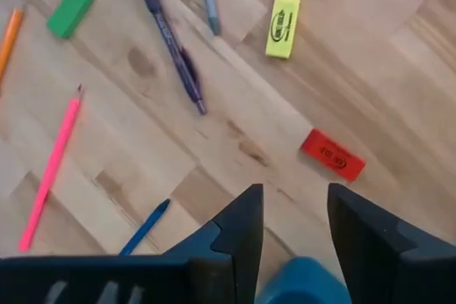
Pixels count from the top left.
Q: Would sliding the green eraser located at <69, 11> leftward in the image start closing the horizontal gap to the yellow eraser located at <283, 25>?
A: no
Q: If x-coordinates increased from the right edge toward the left edge, would the red eraser located at <334, 155> have a lower x-coordinate than the green eraser located at <69, 11>?
A: yes
